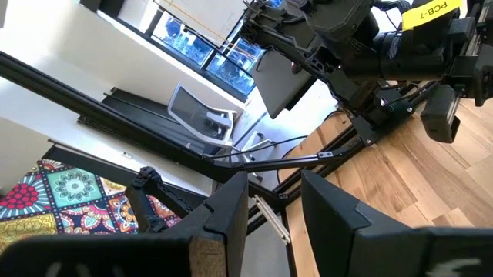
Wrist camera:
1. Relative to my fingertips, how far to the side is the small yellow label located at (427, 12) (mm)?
141 to the right
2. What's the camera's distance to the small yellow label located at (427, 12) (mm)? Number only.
214
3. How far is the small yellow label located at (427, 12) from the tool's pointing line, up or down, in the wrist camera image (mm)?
82 up
